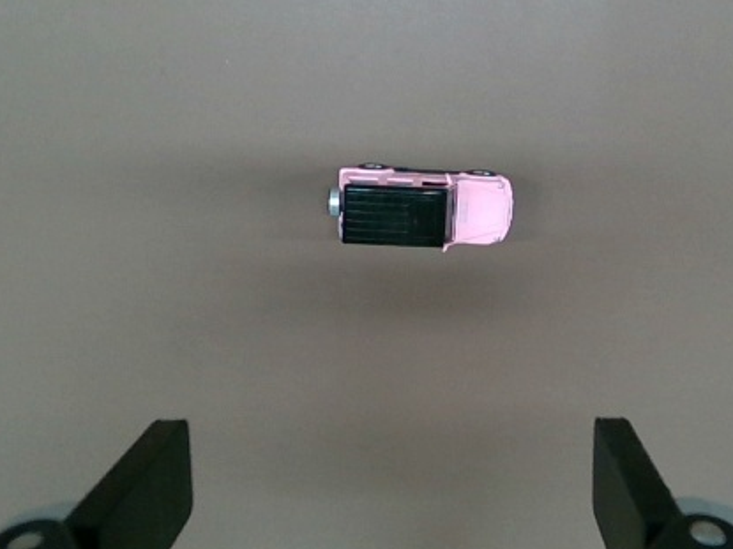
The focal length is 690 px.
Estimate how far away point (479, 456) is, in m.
0.562
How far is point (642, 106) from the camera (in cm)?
51.2
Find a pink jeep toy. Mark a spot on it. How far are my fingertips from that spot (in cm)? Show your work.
Where the fingertips would meet: pixel (393, 432), depth ~ 16.4 cm
Pink jeep toy: pixel (385, 205), depth ~ 47.1 cm
Forward = object depth - fingertip depth = 47.1 - 16.4 = 30.7 cm
Right of the fingertips ~ -2.4 cm
Down from the fingertips ~ -4.0 cm
Distance = sqrt(forward**2 + right**2 + down**2) = sqrt(30.7**2 + (-2.4)**2 + (-4.0)**2) = 31.1 cm
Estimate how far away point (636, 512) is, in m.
0.114
